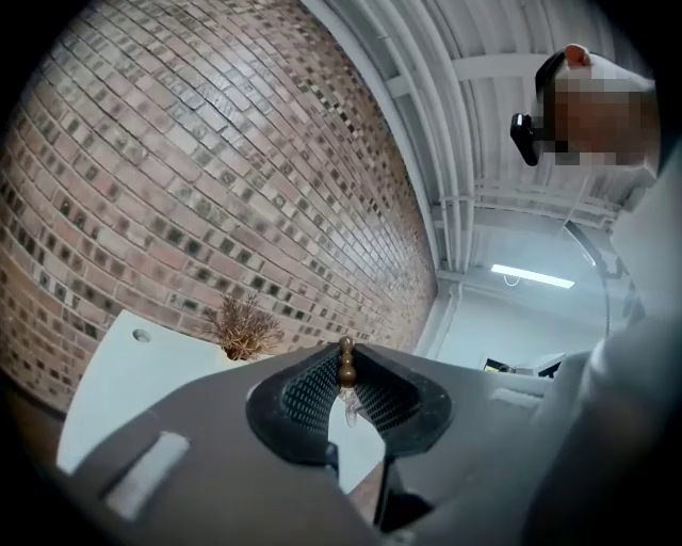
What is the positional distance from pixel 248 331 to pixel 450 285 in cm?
328.2

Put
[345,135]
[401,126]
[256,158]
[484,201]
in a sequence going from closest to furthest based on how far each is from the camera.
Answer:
[256,158]
[345,135]
[401,126]
[484,201]

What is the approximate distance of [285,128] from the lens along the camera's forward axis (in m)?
0.49

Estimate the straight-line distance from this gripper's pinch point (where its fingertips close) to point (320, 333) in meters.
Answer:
0.84

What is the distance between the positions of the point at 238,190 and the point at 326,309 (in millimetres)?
694

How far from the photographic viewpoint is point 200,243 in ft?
1.33

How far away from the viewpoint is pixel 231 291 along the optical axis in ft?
1.65

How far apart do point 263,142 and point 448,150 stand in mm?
1296

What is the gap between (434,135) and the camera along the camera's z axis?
3.105 feet

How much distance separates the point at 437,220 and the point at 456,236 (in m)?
0.34

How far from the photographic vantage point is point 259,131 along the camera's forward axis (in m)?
0.43

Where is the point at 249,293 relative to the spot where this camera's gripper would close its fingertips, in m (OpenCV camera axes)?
(-0.359, 0.043, 0.446)

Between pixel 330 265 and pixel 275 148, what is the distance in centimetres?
57.4

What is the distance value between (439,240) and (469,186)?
1380 mm

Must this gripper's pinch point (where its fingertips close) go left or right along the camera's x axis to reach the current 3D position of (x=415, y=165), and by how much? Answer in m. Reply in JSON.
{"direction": "right", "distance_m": 0.676}

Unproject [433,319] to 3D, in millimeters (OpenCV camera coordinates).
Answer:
(1887, 1066, 3019)

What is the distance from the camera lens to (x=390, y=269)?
1.31 m

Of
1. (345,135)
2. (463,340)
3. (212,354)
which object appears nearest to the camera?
(212,354)

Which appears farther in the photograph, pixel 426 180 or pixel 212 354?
pixel 426 180

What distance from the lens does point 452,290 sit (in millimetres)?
2724

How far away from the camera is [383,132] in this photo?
898mm

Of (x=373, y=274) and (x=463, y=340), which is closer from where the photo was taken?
(x=373, y=274)

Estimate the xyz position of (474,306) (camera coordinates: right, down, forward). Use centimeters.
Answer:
(255.7, 74.1, 256.3)

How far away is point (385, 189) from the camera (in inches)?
40.81

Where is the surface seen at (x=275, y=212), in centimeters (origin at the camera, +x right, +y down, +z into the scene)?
(-25.4, -21.1, 56.4)

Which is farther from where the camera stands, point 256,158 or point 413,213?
point 413,213

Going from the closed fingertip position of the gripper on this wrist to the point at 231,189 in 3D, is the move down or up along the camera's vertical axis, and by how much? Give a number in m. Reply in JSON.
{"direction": "up", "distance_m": 0.313}
